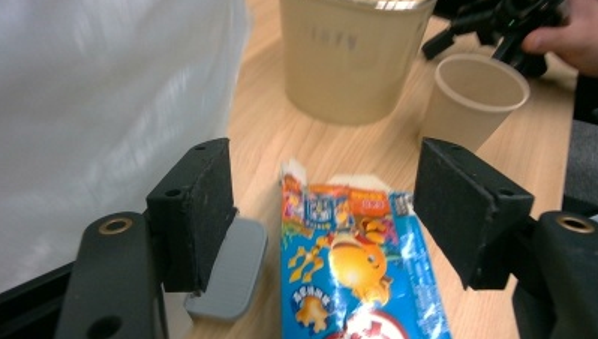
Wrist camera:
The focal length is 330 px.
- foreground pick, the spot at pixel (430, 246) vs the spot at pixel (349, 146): spot at pixel (430, 246)
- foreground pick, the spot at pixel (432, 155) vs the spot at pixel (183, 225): spot at pixel (183, 225)
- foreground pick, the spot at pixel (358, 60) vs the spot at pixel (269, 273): spot at pixel (269, 273)
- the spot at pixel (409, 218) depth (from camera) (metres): 0.25
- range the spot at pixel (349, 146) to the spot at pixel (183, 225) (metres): 0.26
